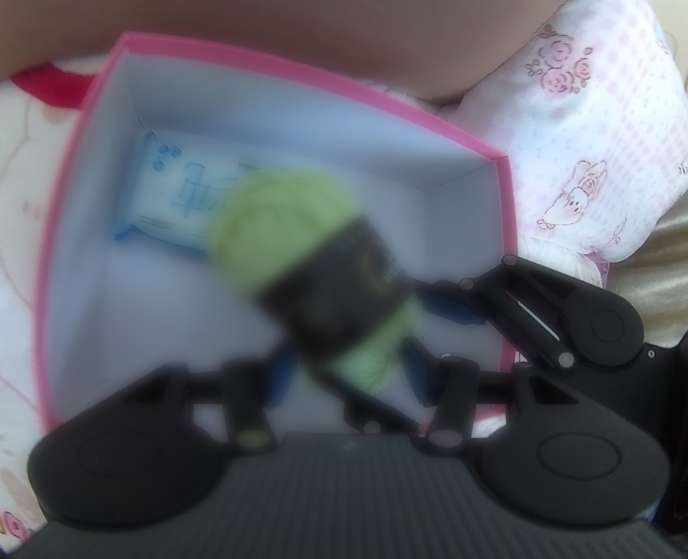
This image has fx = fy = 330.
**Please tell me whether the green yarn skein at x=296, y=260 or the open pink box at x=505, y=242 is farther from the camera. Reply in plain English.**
It's the open pink box.

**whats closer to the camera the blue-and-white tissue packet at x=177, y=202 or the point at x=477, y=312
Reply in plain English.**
The closer one is the point at x=477, y=312.

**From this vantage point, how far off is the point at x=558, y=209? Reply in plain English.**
It's 360 millimetres away.

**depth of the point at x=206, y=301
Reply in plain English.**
About 223 millimetres from the camera.

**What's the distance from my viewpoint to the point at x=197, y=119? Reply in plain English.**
I'd estimate 199 millimetres.

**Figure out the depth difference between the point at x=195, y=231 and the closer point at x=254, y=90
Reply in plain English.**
Roughly 38 millimetres.

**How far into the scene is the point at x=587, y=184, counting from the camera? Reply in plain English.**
It's 336 millimetres away.

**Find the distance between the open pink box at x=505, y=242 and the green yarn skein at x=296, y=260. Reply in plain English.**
Around 176 millimetres, point to point.

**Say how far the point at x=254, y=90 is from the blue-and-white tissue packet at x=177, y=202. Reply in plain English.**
The distance is about 91 millimetres.

